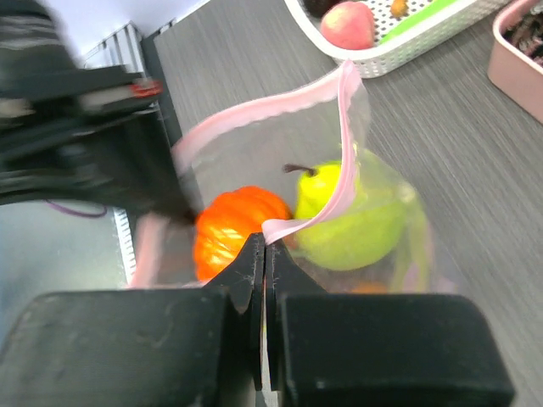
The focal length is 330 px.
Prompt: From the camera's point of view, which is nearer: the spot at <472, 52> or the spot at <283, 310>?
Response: the spot at <283, 310>

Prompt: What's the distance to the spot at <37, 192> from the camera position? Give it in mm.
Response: roughly 162 mm

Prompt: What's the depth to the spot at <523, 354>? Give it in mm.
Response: roughly 341 mm

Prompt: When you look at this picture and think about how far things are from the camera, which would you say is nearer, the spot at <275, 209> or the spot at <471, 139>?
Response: the spot at <275, 209>

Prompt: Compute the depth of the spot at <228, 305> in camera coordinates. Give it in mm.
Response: roughly 42 mm

